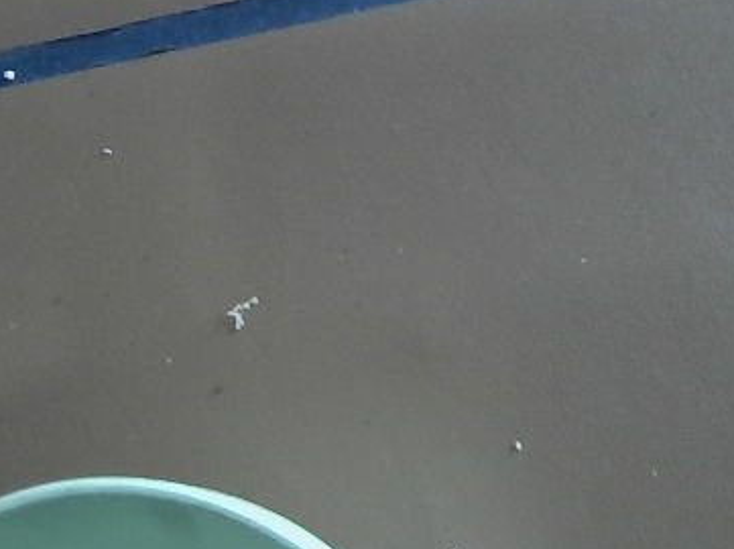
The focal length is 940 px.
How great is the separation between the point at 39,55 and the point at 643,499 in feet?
0.615

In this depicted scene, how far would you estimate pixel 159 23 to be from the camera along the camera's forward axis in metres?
0.241

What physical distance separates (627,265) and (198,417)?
4.34 inches

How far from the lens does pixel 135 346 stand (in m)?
0.238

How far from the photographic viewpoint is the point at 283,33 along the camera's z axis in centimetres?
23.7

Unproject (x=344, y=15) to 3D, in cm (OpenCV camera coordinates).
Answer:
(-0.6, -6.6, 23.5)

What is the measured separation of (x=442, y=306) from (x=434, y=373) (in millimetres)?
16

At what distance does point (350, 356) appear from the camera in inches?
9.08

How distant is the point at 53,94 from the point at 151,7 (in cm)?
3.5

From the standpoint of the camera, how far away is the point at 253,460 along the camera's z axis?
23.3cm

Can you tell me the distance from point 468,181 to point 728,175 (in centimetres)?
6.0

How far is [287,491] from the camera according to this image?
9.12 inches

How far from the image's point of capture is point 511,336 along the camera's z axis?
226mm

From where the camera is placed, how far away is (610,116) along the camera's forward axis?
8.87 inches

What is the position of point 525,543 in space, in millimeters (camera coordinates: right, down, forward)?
(37, 62, 224)

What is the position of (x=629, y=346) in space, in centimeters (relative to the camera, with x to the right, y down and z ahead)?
(6.1, 1.7, 22.3)

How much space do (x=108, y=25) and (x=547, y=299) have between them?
133mm

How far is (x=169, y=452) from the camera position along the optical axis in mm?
235
